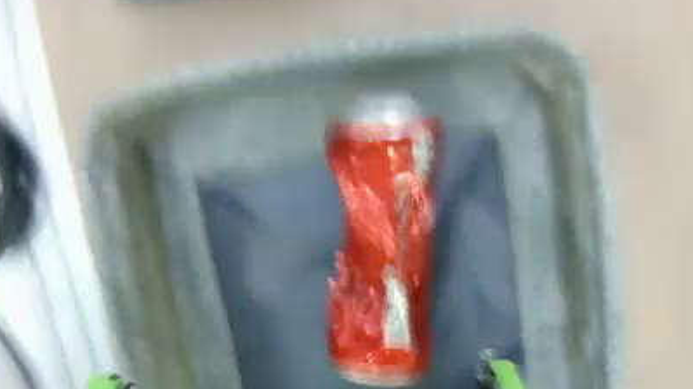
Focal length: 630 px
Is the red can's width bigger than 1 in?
Yes
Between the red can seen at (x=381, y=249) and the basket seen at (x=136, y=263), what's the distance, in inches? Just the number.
4.5
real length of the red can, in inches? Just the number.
5.6
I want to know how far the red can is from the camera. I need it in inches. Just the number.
11.4
